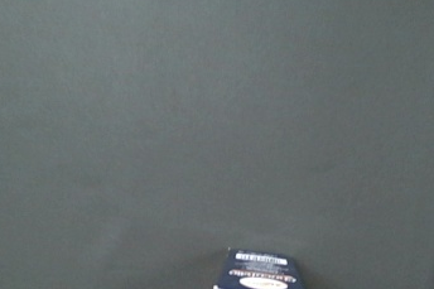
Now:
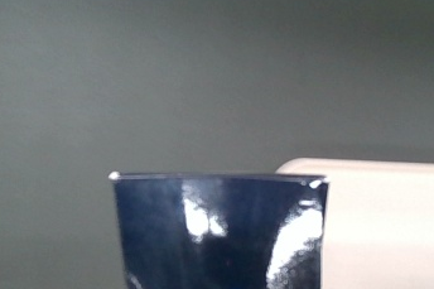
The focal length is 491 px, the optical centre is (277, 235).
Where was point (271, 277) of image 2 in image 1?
moved
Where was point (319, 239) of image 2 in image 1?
moved
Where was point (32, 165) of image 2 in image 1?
[246, 46]
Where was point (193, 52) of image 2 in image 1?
out of view
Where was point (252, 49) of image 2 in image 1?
out of view
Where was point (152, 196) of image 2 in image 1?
moved
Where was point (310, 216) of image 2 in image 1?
moved
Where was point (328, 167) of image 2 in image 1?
out of view
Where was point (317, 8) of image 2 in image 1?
out of view
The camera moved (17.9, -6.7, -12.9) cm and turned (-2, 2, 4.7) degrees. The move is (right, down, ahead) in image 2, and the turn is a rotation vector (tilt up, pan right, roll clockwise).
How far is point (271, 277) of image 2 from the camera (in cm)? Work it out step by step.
In image 1: it moved, so can't triangulate
Estimated depth ≈ 9.0 cm
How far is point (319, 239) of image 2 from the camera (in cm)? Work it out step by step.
In image 1: it moved, so can't triangulate
Estimated depth ≈ 9.1 cm
